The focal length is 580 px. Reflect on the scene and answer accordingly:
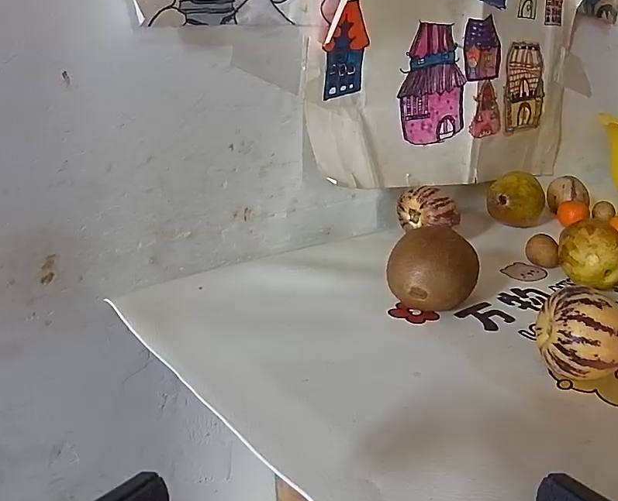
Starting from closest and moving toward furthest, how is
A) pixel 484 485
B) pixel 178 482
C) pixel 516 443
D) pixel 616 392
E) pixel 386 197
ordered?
pixel 484 485 → pixel 516 443 → pixel 616 392 → pixel 178 482 → pixel 386 197

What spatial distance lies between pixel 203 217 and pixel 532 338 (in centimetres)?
24.1

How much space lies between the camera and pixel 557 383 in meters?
0.283

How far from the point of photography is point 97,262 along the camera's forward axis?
37.4cm

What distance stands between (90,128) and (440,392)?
0.871ft

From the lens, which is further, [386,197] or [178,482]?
[386,197]

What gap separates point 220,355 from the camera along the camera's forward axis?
31.2 centimetres

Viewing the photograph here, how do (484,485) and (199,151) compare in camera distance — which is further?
(199,151)

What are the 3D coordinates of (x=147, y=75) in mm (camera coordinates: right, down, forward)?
(-106, -118, 359)

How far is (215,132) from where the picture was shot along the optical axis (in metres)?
0.401

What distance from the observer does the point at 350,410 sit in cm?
26.3

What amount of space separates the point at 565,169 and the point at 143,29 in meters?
0.553

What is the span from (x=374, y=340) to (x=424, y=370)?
0.132 feet

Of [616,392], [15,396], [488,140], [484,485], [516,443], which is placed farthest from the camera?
[488,140]

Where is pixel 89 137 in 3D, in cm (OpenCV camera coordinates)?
(-14.1, -7.6, 34.8)

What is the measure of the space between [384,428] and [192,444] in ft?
0.834

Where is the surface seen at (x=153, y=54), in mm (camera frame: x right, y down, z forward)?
(-103, -132, 357)

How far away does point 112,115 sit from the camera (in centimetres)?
35.3

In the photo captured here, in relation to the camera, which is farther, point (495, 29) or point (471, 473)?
point (495, 29)

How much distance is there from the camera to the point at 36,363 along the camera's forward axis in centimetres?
36.1

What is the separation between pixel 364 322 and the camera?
0.348 metres

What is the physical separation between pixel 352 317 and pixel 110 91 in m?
0.213

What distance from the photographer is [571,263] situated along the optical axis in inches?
15.49
